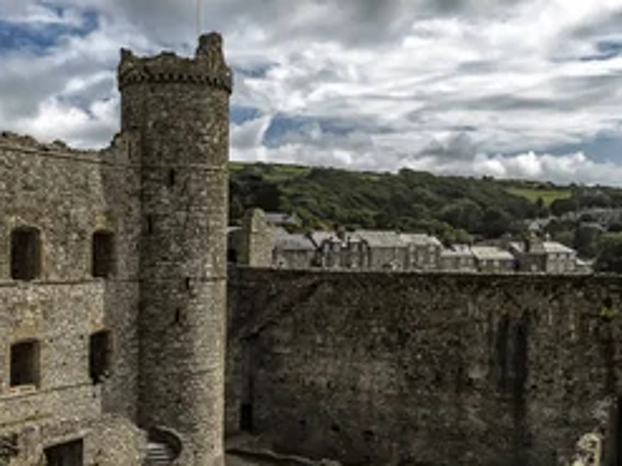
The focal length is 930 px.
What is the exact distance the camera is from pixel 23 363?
20847 mm

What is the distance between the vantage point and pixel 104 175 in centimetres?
2248

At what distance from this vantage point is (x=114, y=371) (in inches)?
897

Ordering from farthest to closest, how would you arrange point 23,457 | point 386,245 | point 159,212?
point 386,245 > point 159,212 > point 23,457

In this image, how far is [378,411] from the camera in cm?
2759

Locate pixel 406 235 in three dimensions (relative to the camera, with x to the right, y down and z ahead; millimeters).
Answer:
(7512, 320, 73746)

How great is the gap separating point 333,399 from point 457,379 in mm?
3968

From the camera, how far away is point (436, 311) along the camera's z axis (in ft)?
88.6

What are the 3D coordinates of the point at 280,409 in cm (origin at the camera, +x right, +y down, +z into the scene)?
(-97, 563, 2912)

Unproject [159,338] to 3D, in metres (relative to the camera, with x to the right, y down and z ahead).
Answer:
(-3.85, 2.70, 23.33)

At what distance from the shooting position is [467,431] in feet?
86.8

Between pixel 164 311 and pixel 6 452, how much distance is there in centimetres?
657

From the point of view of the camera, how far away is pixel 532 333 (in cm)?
2583

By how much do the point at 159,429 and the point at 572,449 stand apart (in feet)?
37.0

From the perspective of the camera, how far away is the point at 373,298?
27.9 metres

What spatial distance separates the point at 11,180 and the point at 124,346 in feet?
17.5

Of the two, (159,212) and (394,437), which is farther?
(394,437)

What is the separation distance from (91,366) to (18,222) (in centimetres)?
438

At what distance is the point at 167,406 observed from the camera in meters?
23.1

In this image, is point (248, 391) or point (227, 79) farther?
point (248, 391)

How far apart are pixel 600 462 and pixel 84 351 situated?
12.5 metres

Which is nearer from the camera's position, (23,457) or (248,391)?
(23,457)

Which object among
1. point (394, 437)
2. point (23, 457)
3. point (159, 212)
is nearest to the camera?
point (23, 457)
